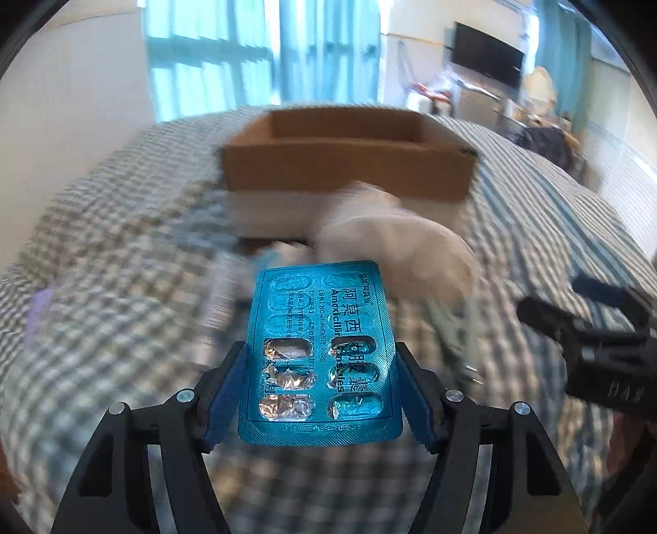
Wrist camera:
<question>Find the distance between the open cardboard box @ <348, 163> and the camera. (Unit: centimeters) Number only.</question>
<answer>16.7</answer>
